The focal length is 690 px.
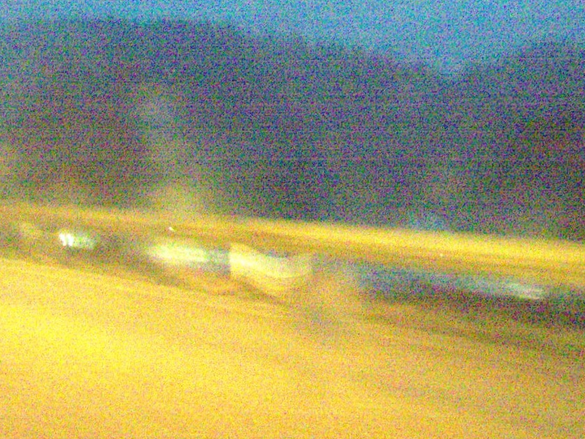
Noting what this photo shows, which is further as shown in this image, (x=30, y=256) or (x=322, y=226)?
(x=30, y=256)

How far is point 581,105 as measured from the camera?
68.6 feet

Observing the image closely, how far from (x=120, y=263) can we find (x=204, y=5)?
28.5 metres

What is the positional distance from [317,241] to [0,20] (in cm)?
462

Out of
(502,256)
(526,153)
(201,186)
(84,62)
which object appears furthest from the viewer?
(201,186)

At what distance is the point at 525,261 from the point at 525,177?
15.6 metres

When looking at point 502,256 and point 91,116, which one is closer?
point 502,256

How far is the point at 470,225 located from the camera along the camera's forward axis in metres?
6.26

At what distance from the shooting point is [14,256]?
98.8 feet

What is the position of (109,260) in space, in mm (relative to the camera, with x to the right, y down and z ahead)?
(-8029, 1745, 29761)

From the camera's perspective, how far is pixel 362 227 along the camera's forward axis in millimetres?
6894

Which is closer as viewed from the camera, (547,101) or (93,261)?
(547,101)

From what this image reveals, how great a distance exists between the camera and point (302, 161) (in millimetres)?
51763

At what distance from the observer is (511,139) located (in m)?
21.2

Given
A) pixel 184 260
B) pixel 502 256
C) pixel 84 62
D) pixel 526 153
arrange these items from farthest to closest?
pixel 84 62 → pixel 184 260 → pixel 526 153 → pixel 502 256

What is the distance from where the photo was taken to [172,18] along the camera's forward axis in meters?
1.89

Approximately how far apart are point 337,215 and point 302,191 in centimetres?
4475

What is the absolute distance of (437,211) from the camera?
638cm

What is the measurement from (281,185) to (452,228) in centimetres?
4542

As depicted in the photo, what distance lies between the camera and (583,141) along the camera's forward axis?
65.5 feet

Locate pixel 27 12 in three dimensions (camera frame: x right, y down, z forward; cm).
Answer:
(-109, -82, 268)

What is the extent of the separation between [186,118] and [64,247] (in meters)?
30.3

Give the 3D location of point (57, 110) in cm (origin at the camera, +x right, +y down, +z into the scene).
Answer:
(-1232, -549, 3482)
